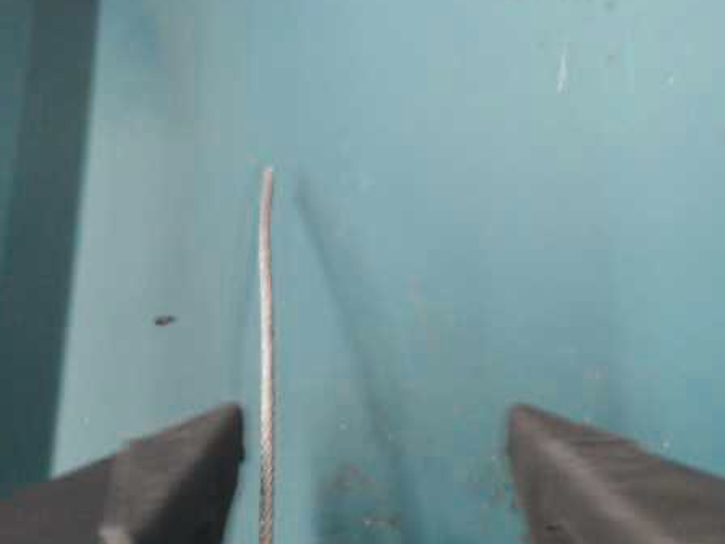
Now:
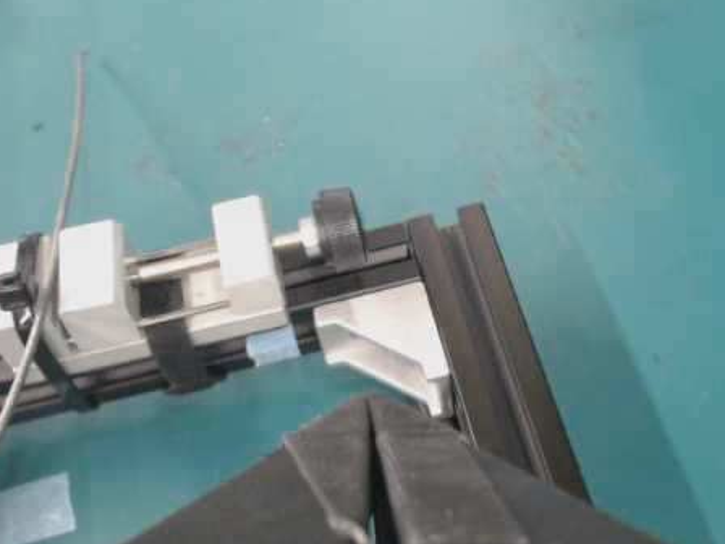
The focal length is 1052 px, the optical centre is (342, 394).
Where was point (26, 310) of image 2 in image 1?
out of view
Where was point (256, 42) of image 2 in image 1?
[577, 242]
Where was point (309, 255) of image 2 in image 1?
out of view
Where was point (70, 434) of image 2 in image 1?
out of view
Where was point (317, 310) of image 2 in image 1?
out of view
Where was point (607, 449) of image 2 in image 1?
out of view
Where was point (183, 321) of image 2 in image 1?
out of view
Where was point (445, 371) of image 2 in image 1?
out of view
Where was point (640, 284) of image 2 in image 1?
out of view
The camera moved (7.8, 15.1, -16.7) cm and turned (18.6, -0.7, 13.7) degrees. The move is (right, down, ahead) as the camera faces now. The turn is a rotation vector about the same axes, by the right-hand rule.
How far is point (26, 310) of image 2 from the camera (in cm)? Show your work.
In image 1: out of view, so can't triangulate
Depth: about 23.1 cm
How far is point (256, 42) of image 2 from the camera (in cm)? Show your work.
In image 1: (577, 242)
Lens distortion: small
Without the rotation = (577, 242) rotated by (-18.6, 0.7, -13.7) degrees = (588, 530)
Shift in y = 530 - 42 = 488 px
Pixels from centre = 530 - 394 = 136 px
Depth = (focal length * move down - pixels from centre * move ahead) / shift = (1052 * 15.1 - 136 * (-16.7)) / 488 = (15885.2 - (-2271.2)) / 488 = 18156.4 / 488 = 37.2 cm
